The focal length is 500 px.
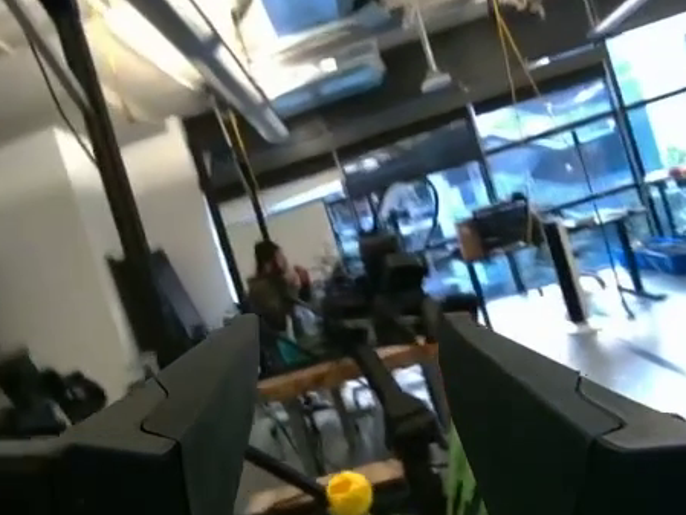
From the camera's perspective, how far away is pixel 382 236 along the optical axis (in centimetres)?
71.6

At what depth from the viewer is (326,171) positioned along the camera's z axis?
3635mm

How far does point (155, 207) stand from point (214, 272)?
0.593m

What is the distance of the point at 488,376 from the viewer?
0.085 metres

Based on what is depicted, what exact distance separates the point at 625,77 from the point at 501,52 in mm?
903

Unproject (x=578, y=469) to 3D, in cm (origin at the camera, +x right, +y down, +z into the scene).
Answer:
(2.9, 2.6, 6.3)

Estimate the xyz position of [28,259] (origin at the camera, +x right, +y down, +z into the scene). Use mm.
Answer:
(-2237, 10, 3392)

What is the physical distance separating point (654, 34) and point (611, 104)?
1.687 feet

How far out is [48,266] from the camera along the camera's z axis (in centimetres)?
339.8

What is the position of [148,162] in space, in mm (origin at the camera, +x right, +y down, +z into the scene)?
(-1297, -632, 3249)

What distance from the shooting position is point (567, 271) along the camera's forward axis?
12.359 ft

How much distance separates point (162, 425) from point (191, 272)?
3366 mm

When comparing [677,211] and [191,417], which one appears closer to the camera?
[191,417]

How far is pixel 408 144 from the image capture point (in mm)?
3718

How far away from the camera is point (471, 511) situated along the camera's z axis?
510 millimetres

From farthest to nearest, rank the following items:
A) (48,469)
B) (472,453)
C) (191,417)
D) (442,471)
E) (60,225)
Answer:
(60,225), (442,471), (472,453), (191,417), (48,469)

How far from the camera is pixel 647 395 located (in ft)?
8.154

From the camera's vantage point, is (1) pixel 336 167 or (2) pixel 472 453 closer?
(2) pixel 472 453

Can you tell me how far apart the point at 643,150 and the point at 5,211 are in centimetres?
466.1

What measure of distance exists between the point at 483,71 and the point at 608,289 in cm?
196.4

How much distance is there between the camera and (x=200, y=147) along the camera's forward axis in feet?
11.020

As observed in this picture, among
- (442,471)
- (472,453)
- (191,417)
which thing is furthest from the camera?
(442,471)

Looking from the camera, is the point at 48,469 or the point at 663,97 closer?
the point at 48,469
